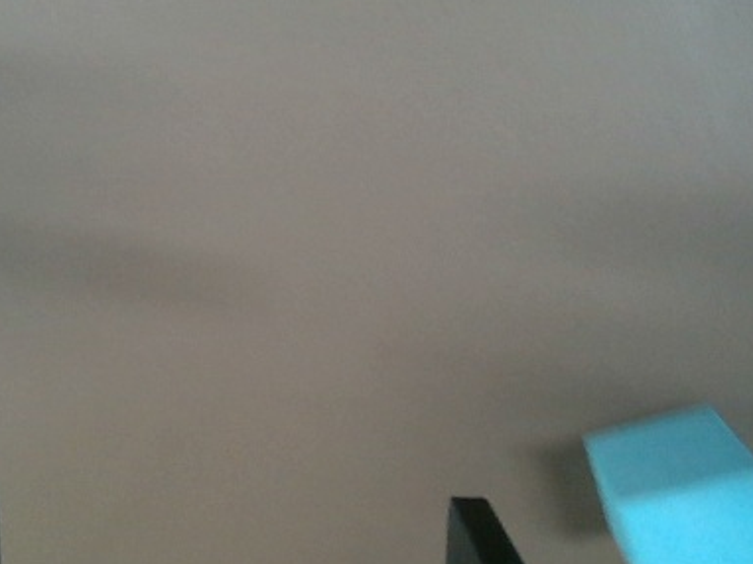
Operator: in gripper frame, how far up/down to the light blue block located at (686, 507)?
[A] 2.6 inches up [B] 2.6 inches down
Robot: B
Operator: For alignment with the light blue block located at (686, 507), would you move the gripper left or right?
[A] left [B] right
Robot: B
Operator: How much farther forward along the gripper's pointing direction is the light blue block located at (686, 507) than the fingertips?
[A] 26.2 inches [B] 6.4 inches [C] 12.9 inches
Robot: B
